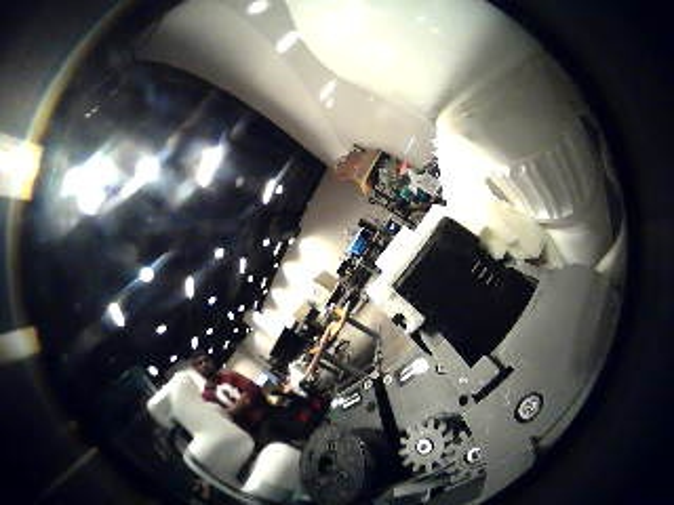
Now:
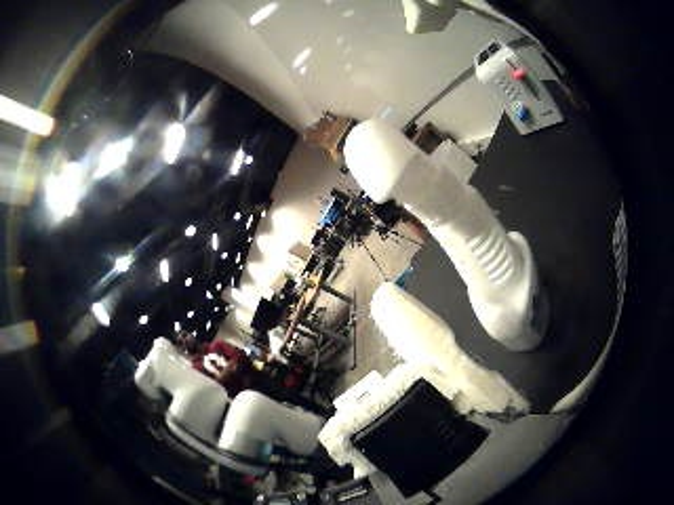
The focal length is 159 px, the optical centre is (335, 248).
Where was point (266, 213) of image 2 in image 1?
[294, 241]
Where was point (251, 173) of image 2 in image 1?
[281, 202]
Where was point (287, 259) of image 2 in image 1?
[312, 288]
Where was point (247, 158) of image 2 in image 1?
[278, 188]
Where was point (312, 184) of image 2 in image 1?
[341, 216]
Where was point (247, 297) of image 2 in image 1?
[268, 321]
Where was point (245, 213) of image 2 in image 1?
[273, 240]
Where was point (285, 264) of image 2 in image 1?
[310, 292]
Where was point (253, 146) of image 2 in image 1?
[284, 175]
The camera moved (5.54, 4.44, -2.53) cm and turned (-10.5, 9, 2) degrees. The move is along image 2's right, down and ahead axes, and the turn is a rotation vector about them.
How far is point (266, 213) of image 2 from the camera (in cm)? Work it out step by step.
In image 1: (294, 241)
Lens distortion: small
Corrected for the turn = (294, 241) rotated by (10.5, -9, -2) degrees = (264, 212)
Shift in x = 264 - 266 = -2 px, too small to triangulate
Depth by eye ≈ 600.0 cm
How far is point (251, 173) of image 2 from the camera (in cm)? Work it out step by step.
In image 1: (281, 202)
Lens distortion: too large to triangulate
Depth by eye ≈ 426.2 cm
